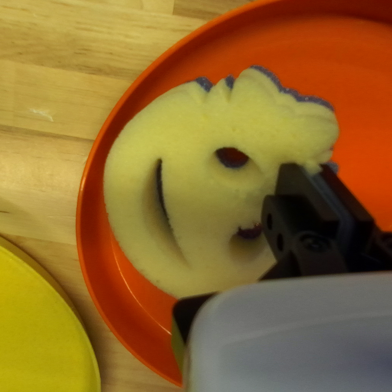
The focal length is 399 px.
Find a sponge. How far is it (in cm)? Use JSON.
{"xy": [188, 182], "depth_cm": 16.1}
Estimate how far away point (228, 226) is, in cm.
16.6
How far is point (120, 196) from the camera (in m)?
0.17
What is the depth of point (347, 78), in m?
0.20
